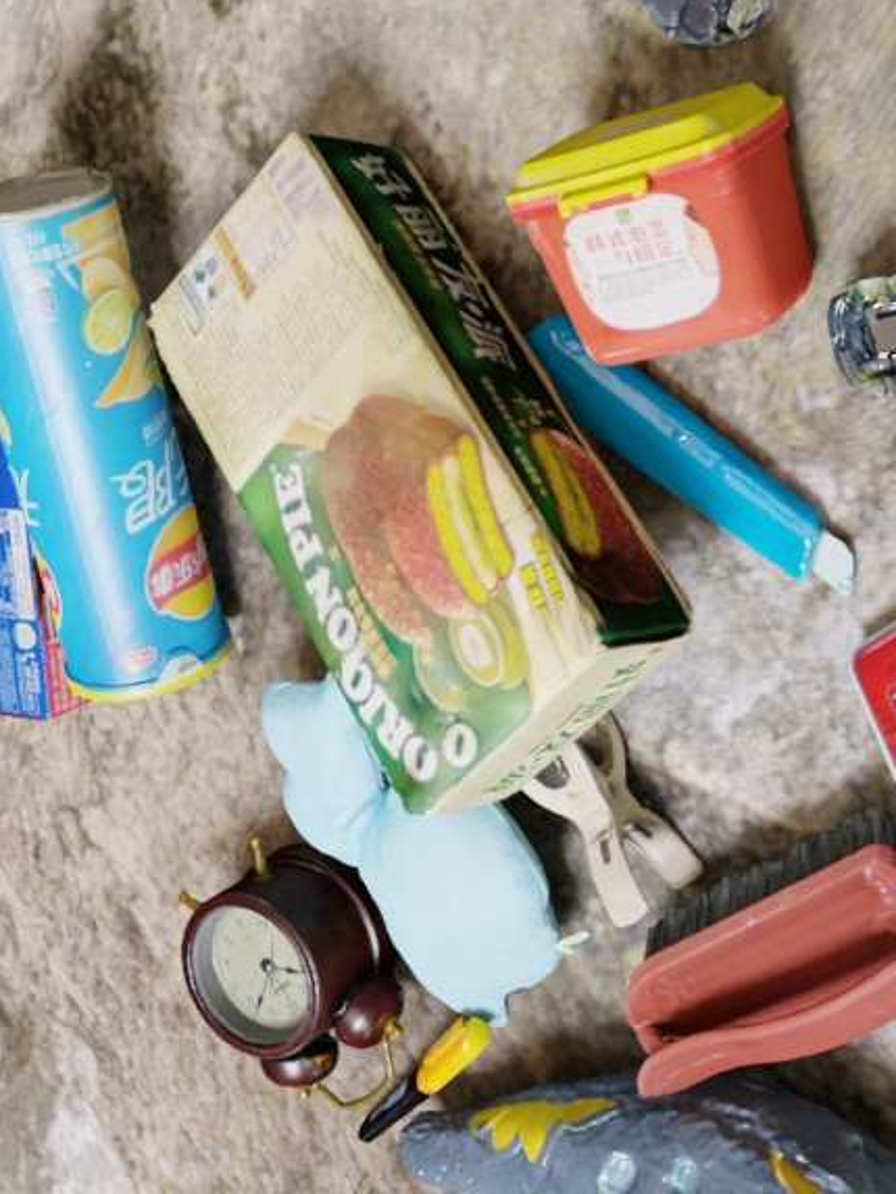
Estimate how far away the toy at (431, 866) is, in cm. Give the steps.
Opposite edges: (289, 681), (534, 986)
True span: about 16.2 cm
Apparent span = sqrt((534 - 289)^2 + (986 - 681)^2) = 391 px
Focal length: about 1910 px
Depth = focal length * true span / apparent span = 1910 * 16.2 / 391 = 79.1 cm
